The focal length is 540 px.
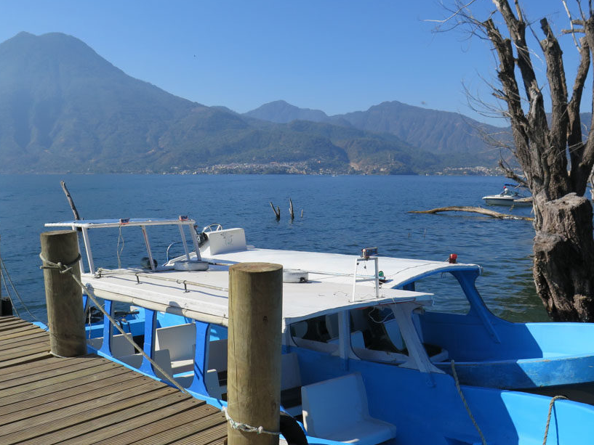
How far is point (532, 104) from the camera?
1389 centimetres

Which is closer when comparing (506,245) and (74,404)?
(74,404)

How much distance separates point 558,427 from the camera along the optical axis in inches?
245

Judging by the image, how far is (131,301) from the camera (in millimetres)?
8231

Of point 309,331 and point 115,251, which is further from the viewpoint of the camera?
point 115,251

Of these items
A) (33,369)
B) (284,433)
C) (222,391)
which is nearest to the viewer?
(284,433)

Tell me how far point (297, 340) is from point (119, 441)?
3774mm

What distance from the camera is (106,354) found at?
7.67 metres

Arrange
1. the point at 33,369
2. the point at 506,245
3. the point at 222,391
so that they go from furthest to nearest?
the point at 506,245
the point at 222,391
the point at 33,369

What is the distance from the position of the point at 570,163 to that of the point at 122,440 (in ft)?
44.5

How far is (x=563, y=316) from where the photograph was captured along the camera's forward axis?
1284cm

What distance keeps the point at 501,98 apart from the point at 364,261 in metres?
8.17

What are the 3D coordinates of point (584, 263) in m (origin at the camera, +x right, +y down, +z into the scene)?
(6.75, 0.98, 12.46)

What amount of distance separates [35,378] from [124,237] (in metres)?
33.9

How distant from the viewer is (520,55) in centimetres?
1426

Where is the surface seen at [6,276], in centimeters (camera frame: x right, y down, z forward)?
(-578, 109, 1073)

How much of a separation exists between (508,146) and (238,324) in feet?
39.2

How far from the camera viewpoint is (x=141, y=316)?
1251cm

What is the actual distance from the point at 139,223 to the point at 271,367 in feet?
20.6

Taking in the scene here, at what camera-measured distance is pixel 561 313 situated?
42.2 ft

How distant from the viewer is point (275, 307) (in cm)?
455

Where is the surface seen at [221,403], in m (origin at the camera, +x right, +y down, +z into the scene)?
(-0.90, 2.16, 6.31)
